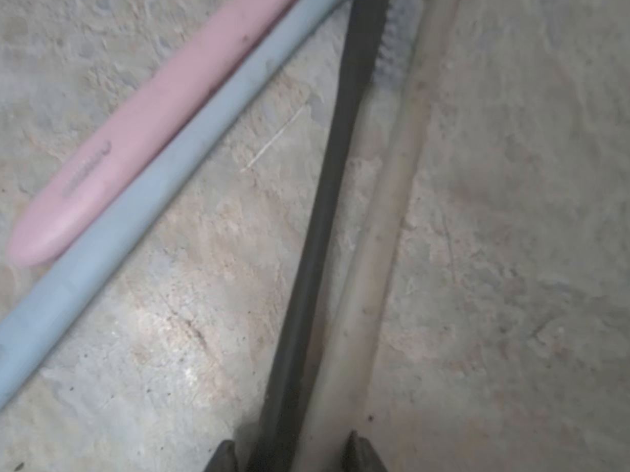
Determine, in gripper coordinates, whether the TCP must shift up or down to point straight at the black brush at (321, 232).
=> up
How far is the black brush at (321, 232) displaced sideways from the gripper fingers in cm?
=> 0.7 centimeters right
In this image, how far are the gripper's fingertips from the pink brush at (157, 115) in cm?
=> 9.4 centimeters
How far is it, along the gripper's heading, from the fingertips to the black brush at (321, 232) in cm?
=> 2.2 centimeters
